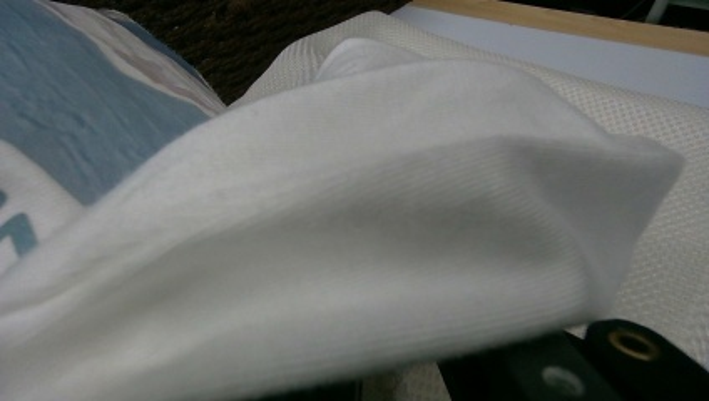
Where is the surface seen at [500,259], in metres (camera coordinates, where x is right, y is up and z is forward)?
(0.028, -0.011, 0.070)

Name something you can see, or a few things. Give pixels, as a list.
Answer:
- T-shirt (377, 208)

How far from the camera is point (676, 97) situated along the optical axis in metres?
0.24

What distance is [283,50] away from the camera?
275 mm

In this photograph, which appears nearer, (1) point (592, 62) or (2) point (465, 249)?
(2) point (465, 249)

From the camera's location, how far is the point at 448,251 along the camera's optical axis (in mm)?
69

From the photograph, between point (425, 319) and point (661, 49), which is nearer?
point (425, 319)

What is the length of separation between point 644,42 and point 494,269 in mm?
329

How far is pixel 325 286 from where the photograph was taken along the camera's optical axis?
6.4 centimetres

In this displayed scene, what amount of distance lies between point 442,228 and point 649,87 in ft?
0.89

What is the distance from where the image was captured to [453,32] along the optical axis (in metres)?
0.33

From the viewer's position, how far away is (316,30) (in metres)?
0.30

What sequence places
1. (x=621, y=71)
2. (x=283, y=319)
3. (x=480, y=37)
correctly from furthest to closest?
(x=480, y=37)
(x=621, y=71)
(x=283, y=319)

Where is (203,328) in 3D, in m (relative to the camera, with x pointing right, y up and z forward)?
(-0.025, -0.021, 0.060)

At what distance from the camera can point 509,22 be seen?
33.2 cm

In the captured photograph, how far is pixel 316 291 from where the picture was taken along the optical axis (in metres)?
0.06

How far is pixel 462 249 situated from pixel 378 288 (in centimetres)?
1.8

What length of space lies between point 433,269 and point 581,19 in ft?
1.19
